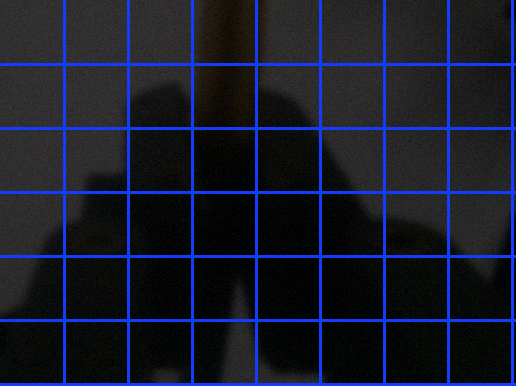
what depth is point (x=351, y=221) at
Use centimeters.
8.2 cm.
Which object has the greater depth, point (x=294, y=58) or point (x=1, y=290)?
Point (x=294, y=58).
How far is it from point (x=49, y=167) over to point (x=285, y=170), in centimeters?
11.5 cm.
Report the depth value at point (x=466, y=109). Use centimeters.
35.1 cm.
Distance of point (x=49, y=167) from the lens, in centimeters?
18.1 cm.
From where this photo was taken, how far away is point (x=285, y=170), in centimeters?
8.5 cm.
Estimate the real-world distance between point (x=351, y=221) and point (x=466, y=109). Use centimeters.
28.8 cm.
